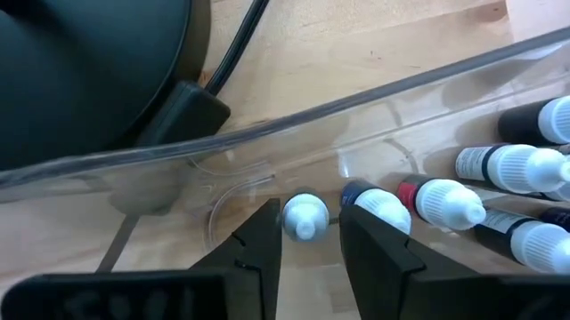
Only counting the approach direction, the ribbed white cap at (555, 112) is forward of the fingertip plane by 0.009 m.
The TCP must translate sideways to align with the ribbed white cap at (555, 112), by 0.089 m to the right.
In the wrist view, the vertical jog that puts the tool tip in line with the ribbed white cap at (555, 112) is 0.037 m up.
